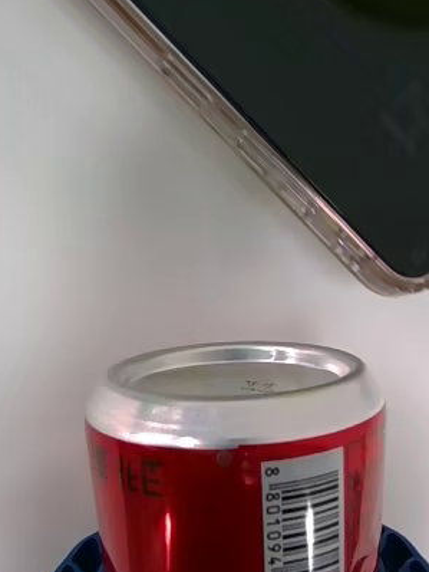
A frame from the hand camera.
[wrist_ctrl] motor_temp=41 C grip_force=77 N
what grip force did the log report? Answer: 77 N
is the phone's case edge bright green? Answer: no, it's clear with a pinkish-gold tint
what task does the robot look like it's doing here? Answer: gripping or handling a drink can
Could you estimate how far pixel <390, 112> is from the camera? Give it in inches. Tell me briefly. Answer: I'd say 4.8 inches.
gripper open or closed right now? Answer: It looks partly closed, with the blue fingers on either side of the can.
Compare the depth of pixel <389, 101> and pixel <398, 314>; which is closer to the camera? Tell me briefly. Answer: Pixel <389, 101>, I think.
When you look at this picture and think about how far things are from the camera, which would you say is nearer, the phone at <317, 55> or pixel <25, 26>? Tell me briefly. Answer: It looks like the phone at <317, 55> is nearer.
